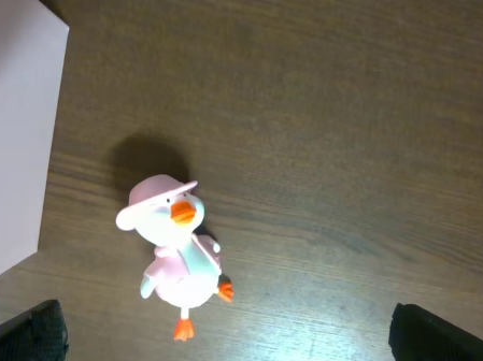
Sideways, where's the plush duck at (162, 213) compared to the fingertips in inches? 2.0 inches left
If the end effector travels 4 inches straight along where it's pointed, does it stop short of the plush duck at (162, 213)? yes
